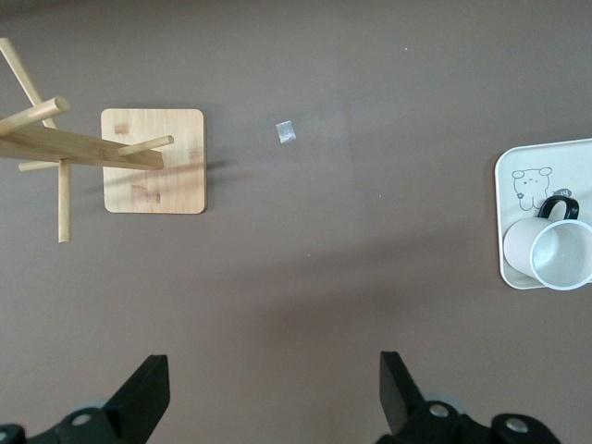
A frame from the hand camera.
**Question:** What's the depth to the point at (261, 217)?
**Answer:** approximately 22.2 inches

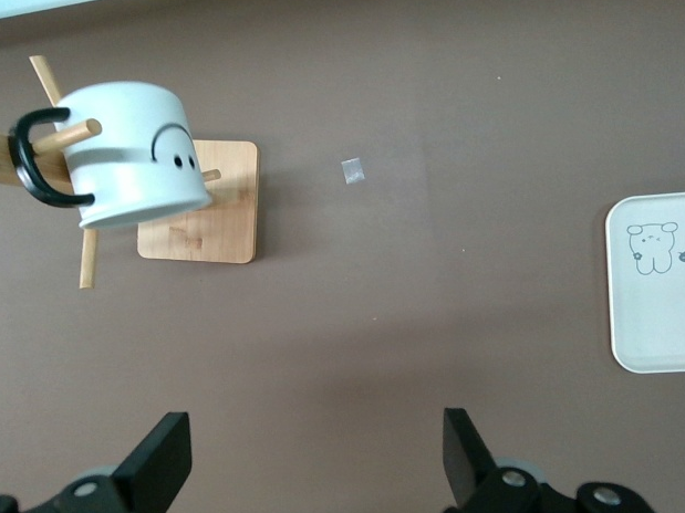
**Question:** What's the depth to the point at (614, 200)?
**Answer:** approximately 20.7 inches

